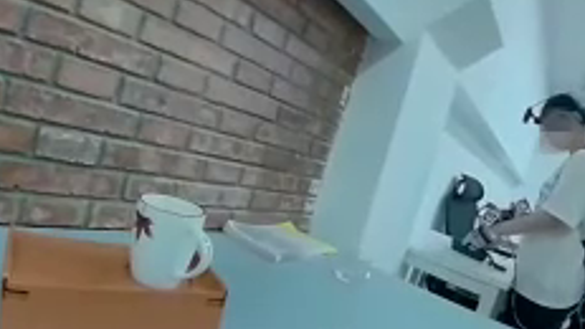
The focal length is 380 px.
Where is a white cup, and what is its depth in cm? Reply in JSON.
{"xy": [168, 239], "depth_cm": 37.7}
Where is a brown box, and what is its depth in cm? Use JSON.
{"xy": [107, 294], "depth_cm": 33.6}
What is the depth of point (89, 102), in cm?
57.7
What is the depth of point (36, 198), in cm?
54.0
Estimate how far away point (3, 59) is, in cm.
45.0
